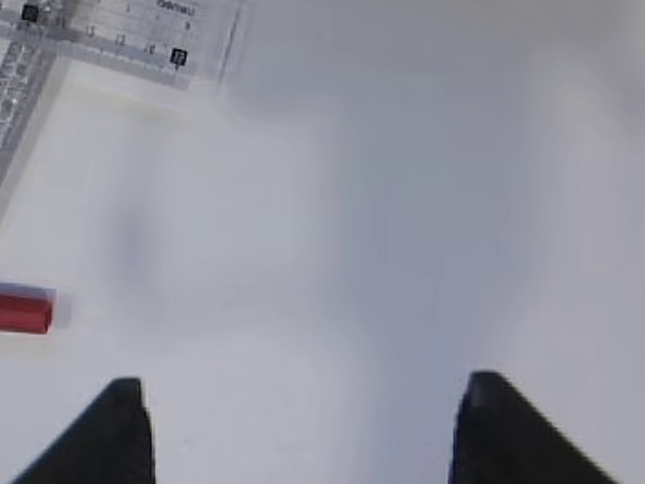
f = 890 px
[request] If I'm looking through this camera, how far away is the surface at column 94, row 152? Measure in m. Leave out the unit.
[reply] 0.312
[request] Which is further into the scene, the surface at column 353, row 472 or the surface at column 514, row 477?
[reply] surface at column 353, row 472
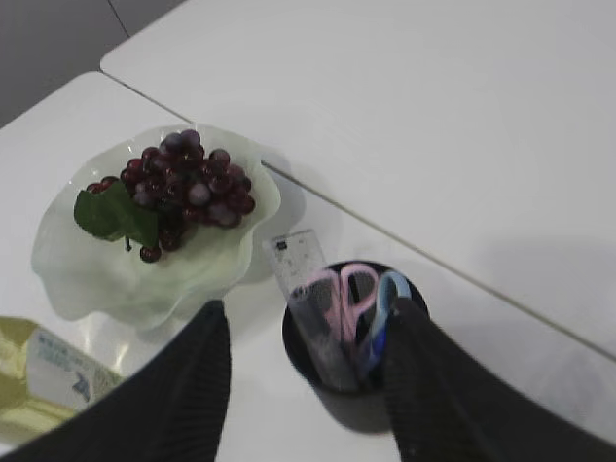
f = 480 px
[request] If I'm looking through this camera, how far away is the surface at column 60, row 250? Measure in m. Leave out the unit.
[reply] 0.430
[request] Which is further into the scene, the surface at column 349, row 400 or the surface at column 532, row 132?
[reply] surface at column 532, row 132
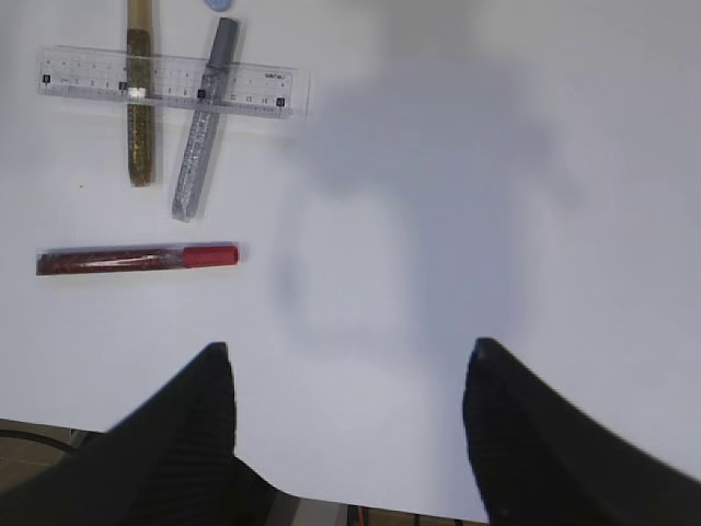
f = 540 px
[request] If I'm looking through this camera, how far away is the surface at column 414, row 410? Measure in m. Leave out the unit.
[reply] 0.351
